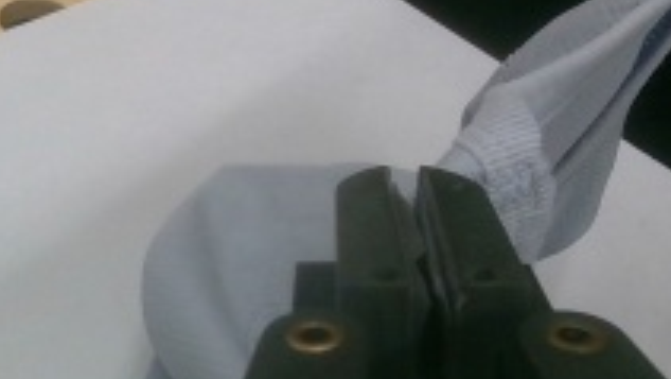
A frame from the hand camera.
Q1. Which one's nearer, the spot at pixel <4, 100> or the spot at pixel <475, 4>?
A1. the spot at pixel <4, 100>

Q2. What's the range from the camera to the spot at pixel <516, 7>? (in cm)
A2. roughly 126.3 cm

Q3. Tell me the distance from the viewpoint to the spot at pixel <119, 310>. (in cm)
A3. roughly 32.3 cm

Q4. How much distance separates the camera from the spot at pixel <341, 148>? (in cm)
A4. roughly 44.8 cm

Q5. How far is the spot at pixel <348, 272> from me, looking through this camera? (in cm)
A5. roughly 8.3 cm

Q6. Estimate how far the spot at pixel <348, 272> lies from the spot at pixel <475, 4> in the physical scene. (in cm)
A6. roughly 130.2 cm

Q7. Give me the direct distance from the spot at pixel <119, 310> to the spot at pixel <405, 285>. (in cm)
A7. roughly 27.0 cm

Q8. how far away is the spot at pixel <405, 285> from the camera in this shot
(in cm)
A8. roughly 8.0 cm

